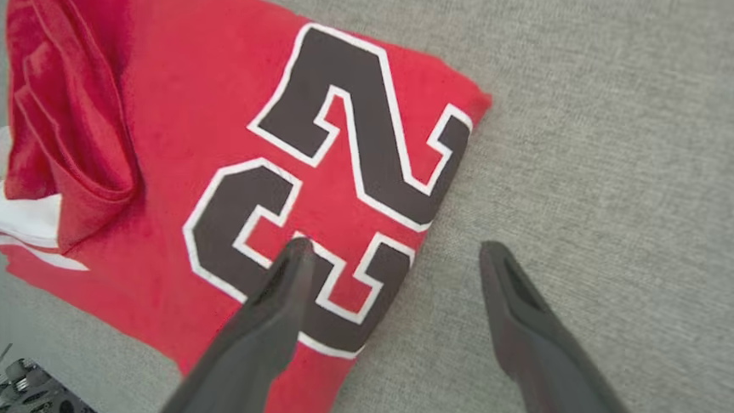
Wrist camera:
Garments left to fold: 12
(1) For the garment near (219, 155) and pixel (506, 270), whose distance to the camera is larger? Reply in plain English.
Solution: Probably the garment near (219, 155).
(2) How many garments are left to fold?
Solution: 12 garments
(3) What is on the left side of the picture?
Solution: It is a red jersey with black numbers outlined in white.
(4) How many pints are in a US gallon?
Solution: 8 pints
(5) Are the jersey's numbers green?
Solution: No, the numbers are black with white outlines.
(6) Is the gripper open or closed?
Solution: The gripper is open.
